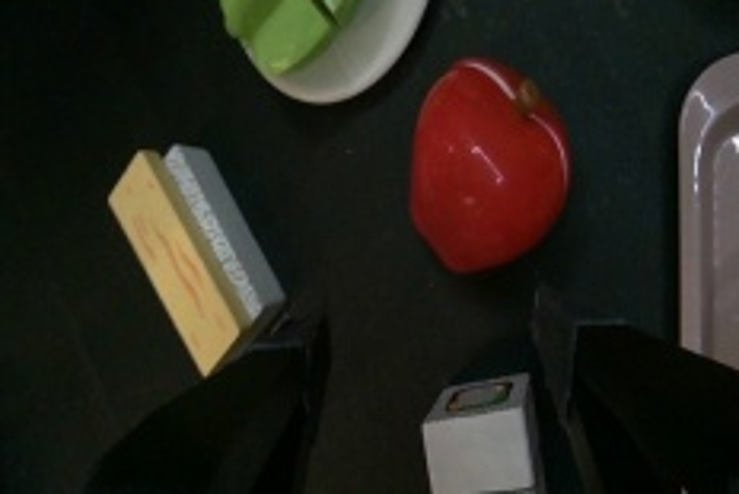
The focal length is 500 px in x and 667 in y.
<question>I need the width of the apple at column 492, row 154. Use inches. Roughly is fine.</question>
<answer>approx. 2 in</answer>
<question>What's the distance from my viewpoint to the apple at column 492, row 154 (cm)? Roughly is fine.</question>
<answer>approx. 18 cm</answer>
